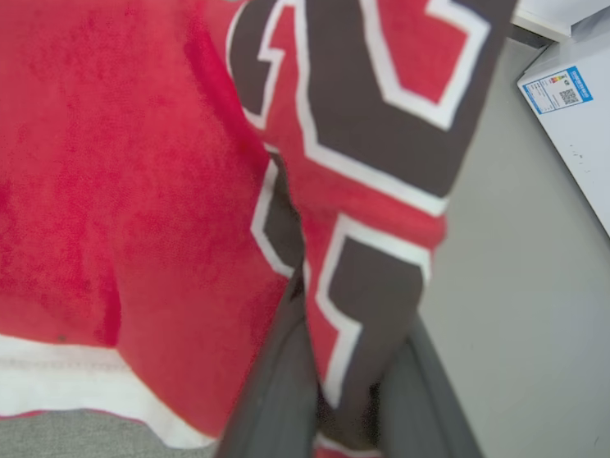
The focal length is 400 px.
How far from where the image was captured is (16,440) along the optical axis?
0.168 meters

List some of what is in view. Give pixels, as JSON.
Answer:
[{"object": "garment", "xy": [64, 171]}]

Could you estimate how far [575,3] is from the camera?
1.936 feet

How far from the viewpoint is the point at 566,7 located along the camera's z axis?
0.602m

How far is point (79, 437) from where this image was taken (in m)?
0.176
